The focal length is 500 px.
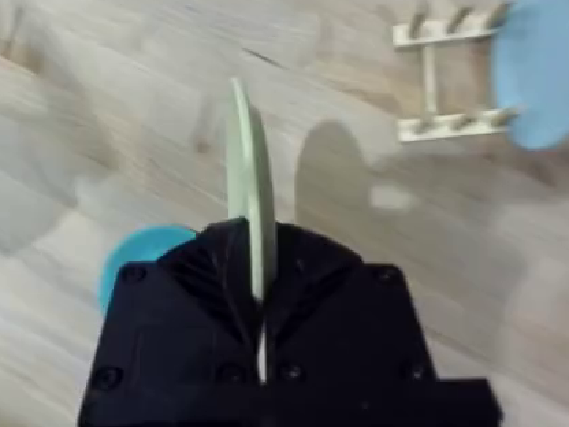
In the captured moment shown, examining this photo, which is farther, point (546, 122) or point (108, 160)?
point (108, 160)

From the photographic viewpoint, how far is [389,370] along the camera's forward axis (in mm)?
119

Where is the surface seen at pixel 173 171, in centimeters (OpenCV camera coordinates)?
(-9.1, -3.4, 40.3)

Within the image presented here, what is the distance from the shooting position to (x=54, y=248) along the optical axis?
1.388 ft

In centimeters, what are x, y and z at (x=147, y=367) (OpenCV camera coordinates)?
(-3.2, 3.6, 11.5)

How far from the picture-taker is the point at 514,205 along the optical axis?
0.37 m

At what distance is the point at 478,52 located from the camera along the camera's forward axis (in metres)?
0.36

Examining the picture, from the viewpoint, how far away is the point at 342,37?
376 mm

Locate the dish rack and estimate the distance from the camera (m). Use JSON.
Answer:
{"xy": [449, 77], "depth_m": 0.367}

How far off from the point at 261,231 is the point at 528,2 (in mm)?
246

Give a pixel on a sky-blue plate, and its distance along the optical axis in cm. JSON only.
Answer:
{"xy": [553, 51], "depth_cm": 28.4}

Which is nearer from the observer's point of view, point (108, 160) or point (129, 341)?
point (129, 341)

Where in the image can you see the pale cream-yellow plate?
(246, 152)

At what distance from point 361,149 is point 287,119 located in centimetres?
6.1

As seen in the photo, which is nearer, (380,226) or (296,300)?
(296,300)

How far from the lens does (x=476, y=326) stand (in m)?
0.38

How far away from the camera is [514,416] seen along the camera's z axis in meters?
0.38

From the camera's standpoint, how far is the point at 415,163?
0.38 metres

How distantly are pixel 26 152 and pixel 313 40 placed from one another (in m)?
0.26

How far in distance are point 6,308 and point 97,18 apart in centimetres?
26.6
